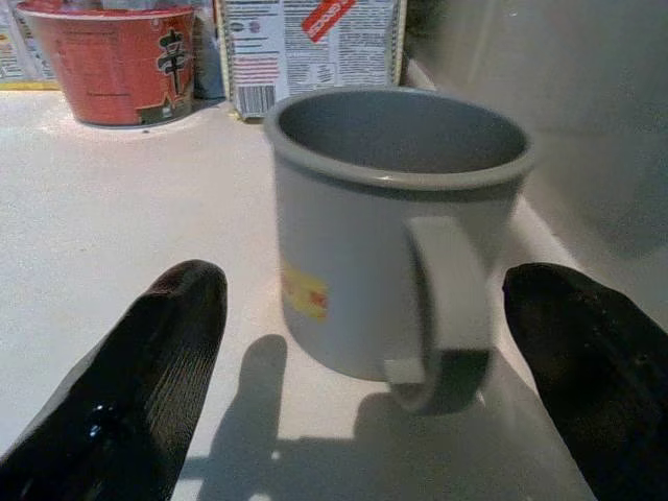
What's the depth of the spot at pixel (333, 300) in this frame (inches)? Close to 4.8 in.
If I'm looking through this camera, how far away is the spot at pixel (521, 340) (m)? I'd estimate 0.095 m.
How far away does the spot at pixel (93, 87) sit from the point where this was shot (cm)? It's roughly 31.2 cm from the lens.
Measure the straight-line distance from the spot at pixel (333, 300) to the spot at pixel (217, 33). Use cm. Best guess: 34.3 cm.
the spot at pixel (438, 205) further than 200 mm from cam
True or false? False
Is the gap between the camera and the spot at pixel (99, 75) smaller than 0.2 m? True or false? False
